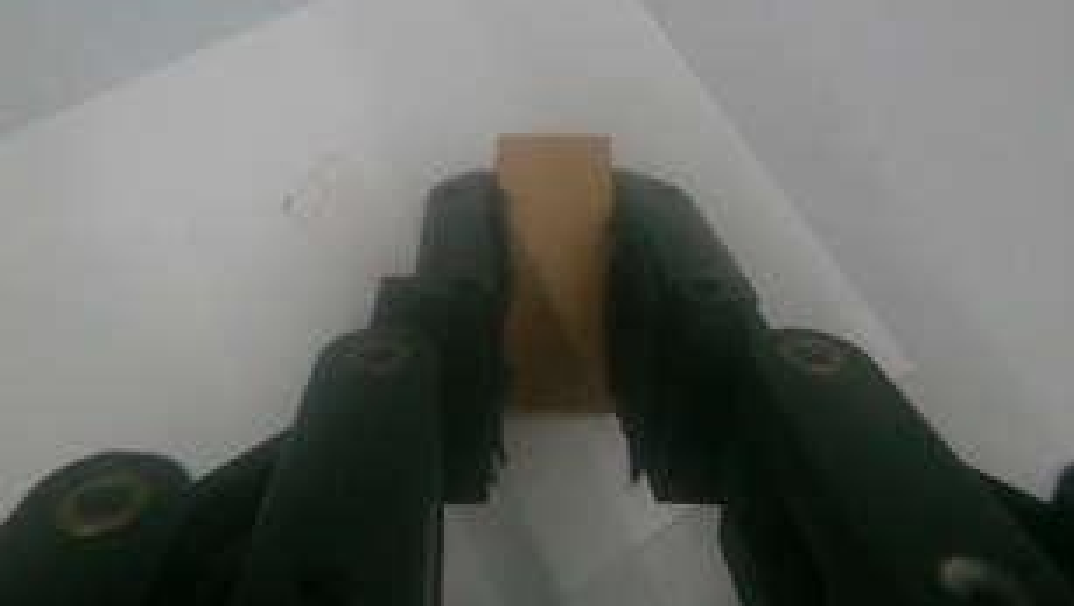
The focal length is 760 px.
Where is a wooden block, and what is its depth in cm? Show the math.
Pixel: (554, 169)
Edge pixels: (554, 138), (554, 411)
Size in the image = 411 − 138 = 273 px
True size ≈ 3.4 cm
Depth = focal length × true size ÷ size in the image = 760 × 3.4 ÷ 273 = 9.5 cm
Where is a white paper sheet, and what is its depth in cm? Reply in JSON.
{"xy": [78, 295], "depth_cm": 11.0}
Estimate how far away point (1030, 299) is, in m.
0.122
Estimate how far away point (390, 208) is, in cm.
11.8
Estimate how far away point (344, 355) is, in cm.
7.3
